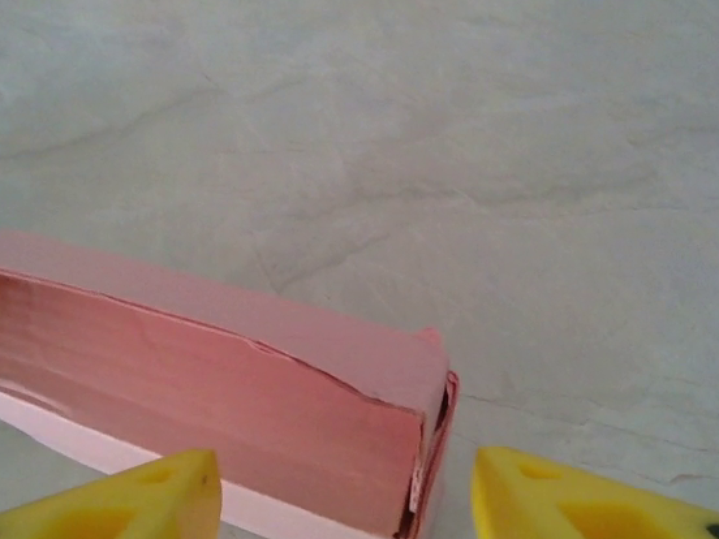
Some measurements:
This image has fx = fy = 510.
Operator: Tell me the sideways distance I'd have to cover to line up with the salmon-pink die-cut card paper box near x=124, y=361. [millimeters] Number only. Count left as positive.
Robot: +57
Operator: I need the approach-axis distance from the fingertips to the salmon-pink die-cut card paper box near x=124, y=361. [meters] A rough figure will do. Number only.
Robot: 0.04
